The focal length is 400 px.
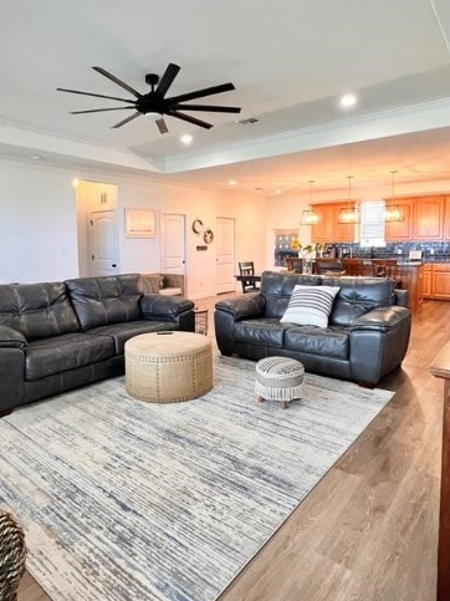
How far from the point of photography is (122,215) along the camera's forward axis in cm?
755

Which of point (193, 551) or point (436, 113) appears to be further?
point (436, 113)

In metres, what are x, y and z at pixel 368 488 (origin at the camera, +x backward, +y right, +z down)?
(-2.23, 0.77, 1.00)

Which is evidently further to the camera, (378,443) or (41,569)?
(378,443)

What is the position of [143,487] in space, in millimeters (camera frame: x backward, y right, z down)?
(-2219, -444, 1001)

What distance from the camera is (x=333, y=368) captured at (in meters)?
3.81

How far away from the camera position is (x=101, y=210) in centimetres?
814

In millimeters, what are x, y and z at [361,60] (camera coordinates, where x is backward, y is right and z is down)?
(-3398, 1198, -2123)

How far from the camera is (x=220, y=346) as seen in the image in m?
4.65

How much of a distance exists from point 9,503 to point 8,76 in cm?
367

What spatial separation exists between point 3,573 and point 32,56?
377 centimetres

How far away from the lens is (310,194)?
1048 cm

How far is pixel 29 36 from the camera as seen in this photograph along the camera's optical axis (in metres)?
2.94

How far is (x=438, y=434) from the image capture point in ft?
9.17

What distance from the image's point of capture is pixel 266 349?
425 cm

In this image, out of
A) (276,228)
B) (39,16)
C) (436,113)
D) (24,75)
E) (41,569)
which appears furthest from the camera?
(276,228)

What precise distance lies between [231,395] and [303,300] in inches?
56.9

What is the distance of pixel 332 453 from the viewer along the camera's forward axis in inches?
101

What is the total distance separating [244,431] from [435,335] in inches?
157

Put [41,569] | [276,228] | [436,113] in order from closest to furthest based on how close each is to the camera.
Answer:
1. [41,569]
2. [436,113]
3. [276,228]

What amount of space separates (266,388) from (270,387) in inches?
1.3

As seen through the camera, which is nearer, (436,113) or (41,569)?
(41,569)

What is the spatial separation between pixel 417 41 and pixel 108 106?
3196 mm
